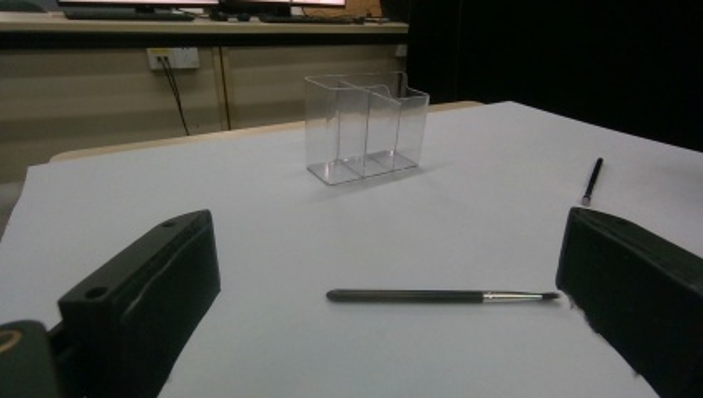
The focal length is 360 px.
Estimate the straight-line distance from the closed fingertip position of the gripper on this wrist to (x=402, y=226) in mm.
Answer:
205

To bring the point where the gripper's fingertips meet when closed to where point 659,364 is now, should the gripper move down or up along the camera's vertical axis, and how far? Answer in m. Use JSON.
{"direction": "down", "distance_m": 0.024}

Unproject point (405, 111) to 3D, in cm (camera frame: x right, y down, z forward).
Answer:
(5.8, -9.2, 38.2)

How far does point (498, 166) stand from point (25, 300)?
45.5 cm

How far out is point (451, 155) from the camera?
47.3 centimetres

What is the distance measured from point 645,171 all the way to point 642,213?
0.449 ft

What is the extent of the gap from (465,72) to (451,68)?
2.30 inches

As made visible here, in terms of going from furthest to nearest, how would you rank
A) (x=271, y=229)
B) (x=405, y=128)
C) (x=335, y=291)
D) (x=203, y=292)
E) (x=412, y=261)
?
(x=405, y=128) → (x=271, y=229) → (x=412, y=261) → (x=335, y=291) → (x=203, y=292)

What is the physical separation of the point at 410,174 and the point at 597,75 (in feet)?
3.190

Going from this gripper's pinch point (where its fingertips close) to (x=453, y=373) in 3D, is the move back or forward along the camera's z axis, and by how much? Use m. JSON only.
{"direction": "forward", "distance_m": 0.078}

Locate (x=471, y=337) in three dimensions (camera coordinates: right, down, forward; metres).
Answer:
(0.072, 0.083, 0.213)

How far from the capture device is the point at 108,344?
0.184 feet

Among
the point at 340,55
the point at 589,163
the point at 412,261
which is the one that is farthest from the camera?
the point at 340,55

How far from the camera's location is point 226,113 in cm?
152.4

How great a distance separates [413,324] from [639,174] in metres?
0.408

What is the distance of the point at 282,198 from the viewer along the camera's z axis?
0.348 metres

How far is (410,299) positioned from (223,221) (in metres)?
0.170

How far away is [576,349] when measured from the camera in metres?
0.209

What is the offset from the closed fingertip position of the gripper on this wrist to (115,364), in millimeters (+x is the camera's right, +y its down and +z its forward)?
(-48, 20, -55)

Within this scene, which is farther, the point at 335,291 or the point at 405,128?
the point at 405,128

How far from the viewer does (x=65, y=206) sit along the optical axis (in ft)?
1.034

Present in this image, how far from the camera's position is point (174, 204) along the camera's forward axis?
0.325m

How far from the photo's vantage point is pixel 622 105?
1.002 metres

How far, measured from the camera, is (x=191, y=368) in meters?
0.185

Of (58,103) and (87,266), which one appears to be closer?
(87,266)

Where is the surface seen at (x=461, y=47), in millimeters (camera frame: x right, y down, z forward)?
(468, -636, 1505)

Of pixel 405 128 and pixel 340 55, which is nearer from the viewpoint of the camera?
pixel 405 128
